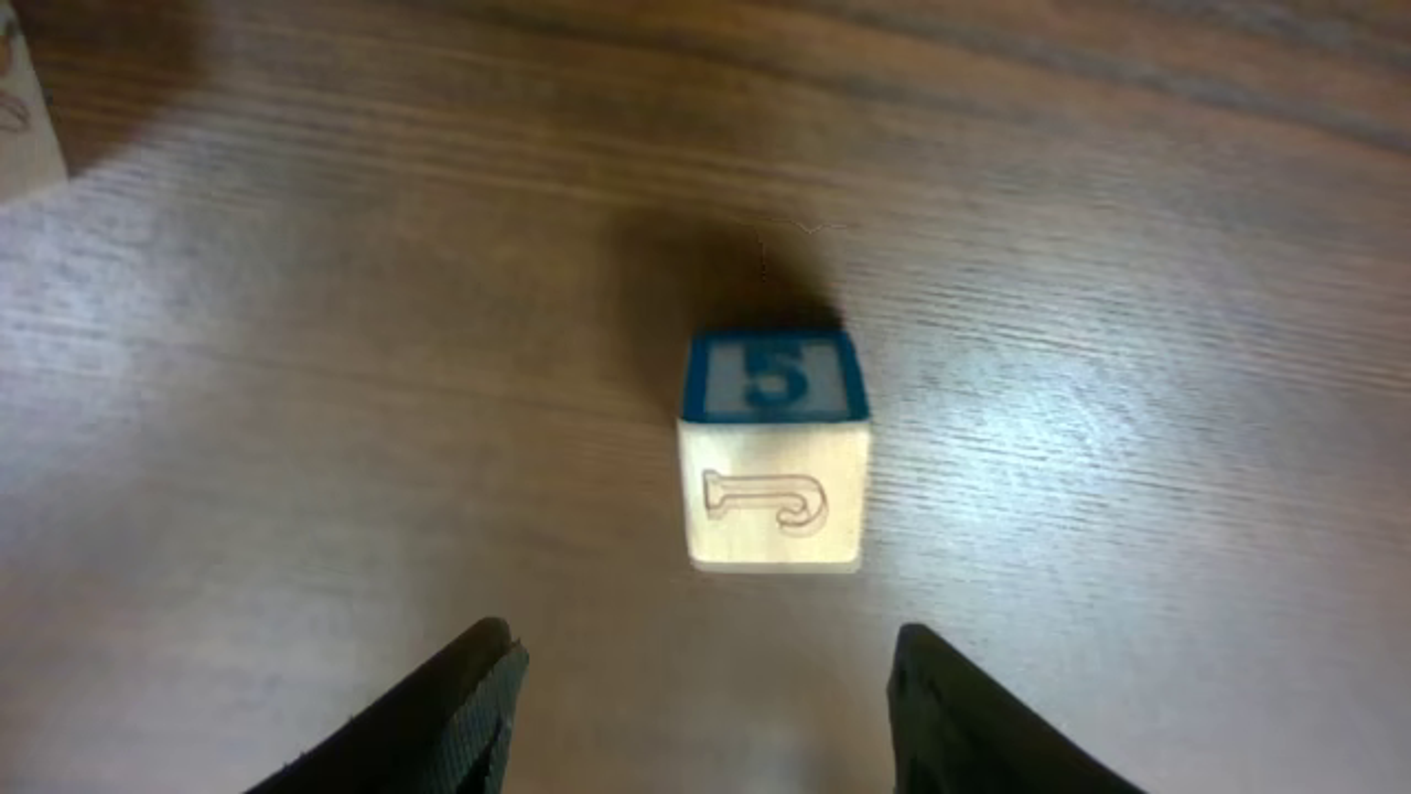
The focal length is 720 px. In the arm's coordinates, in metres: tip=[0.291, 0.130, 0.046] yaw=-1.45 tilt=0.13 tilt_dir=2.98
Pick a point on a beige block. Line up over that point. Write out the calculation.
Beige block: at (772, 475)
Spot straight below the gripper: (705, 516)
Error right in the image ≈ 0.010 m
Error up in the image ≈ 0.010 m
Image right, in the arm's axes = (cos(yaw), sin(yaw)) = (cos(-1.45), sin(-1.45)) = (0.121, -0.993)
Image up, in the arm's axes = (-sin(yaw), cos(yaw)) = (0.993, 0.121)
Move = error right × image right + error up × image up = 0.010 × (0.121, -0.993) + 0.010 × (0.993, 0.121) = (0.011, -0.009) m
Target = tip + move = (0.291, 0.130) + (0.011, -0.009) = (0.302, 0.121) m
Length of the move = √(0.011² + (-0.009)²) = 0.014 m
Lined up before moving (within 0.02 m)? 0.014 < 0.02, so yes
